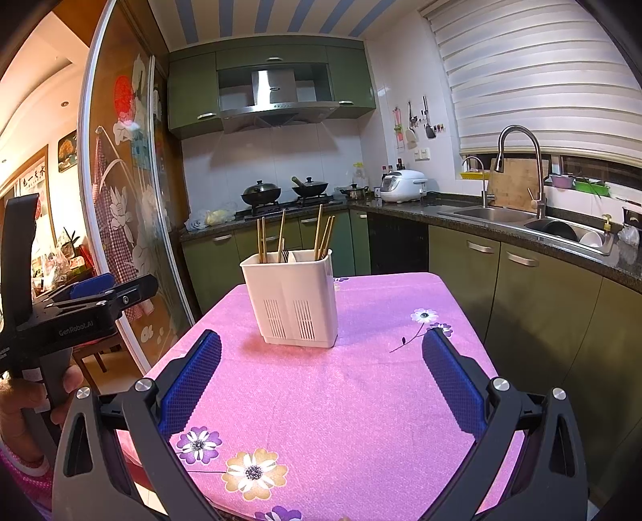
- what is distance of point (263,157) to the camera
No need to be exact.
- approximately 209 cm
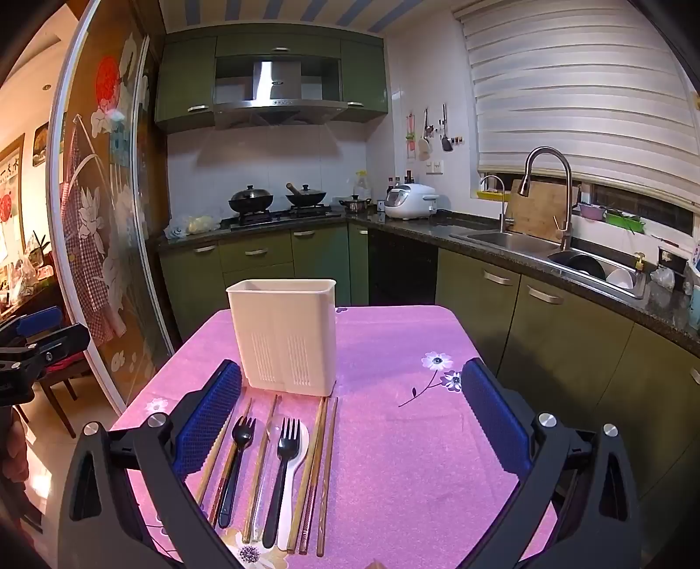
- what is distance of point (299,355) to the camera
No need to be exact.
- approximately 35 cm
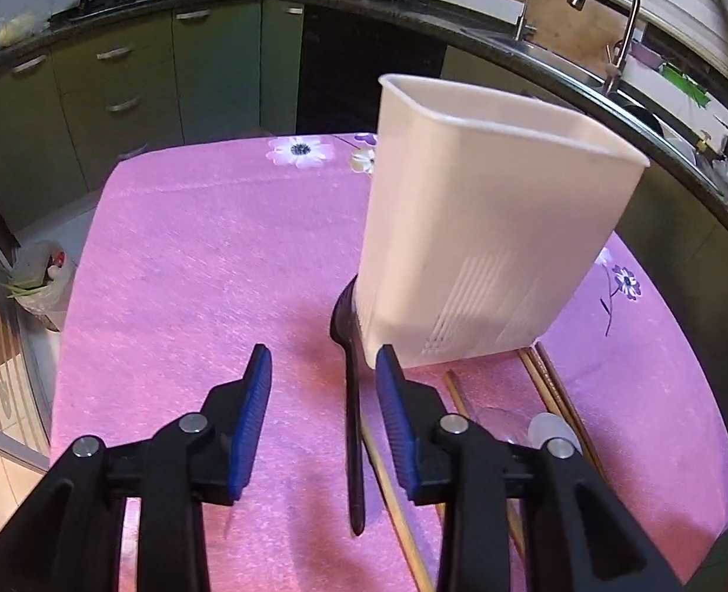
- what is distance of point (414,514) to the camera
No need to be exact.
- approximately 18 cm
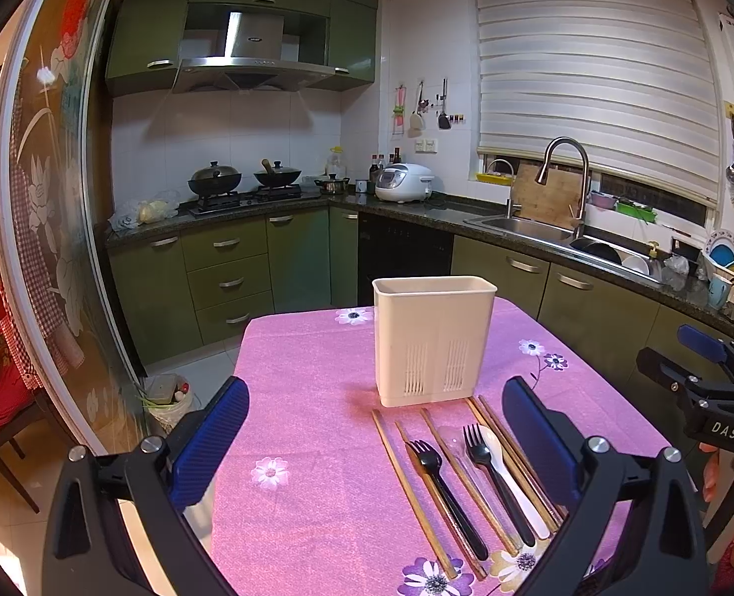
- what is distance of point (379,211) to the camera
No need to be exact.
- approximately 145 cm
